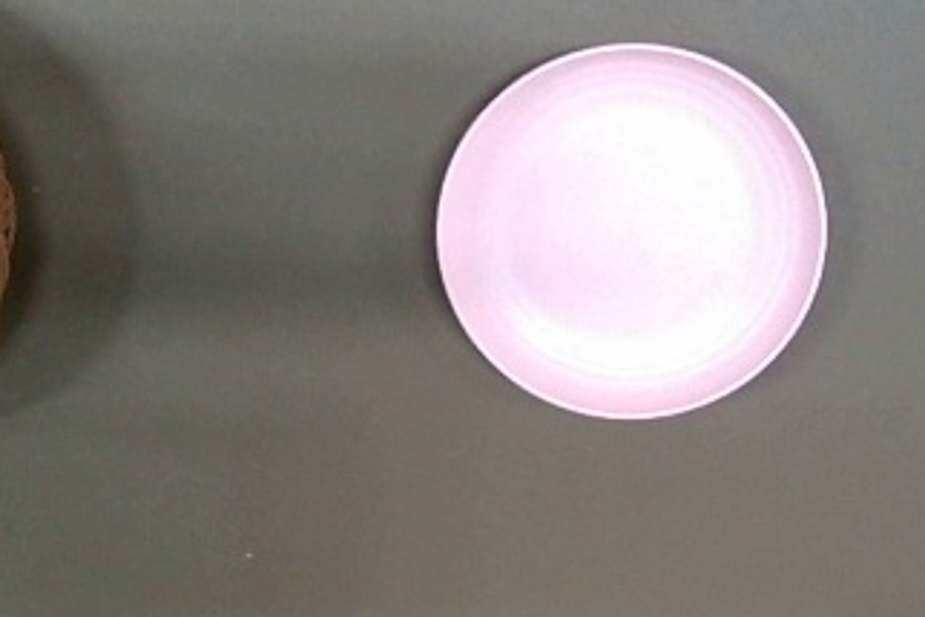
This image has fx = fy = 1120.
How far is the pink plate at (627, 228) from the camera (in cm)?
56.4
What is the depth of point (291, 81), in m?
0.559
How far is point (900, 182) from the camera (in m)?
0.571
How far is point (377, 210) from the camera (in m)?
0.577
